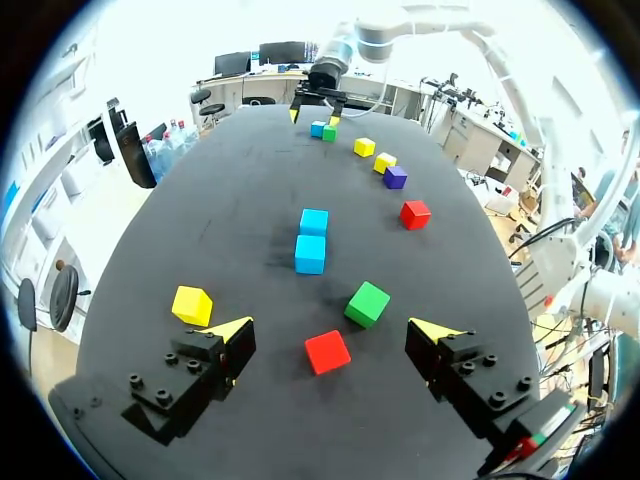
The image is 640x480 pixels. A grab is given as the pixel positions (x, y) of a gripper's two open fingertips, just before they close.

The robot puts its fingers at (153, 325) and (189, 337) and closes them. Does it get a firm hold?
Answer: No

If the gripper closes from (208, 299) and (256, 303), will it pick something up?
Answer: No

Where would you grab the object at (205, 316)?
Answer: [[193, 338], [204, 284]]

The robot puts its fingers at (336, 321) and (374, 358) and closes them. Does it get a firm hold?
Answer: No

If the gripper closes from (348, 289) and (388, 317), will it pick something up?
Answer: Yes

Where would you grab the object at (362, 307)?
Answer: [[343, 295], [385, 323]]

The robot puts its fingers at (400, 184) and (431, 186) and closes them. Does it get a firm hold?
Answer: No

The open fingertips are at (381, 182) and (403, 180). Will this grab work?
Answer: Yes

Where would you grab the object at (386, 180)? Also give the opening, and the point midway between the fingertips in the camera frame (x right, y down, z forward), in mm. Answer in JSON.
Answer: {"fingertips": [[378, 180], [407, 183]], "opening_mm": 57, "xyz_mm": [113, -112, 352]}

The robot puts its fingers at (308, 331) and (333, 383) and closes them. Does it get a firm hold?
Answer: Yes

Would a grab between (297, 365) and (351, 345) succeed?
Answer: Yes

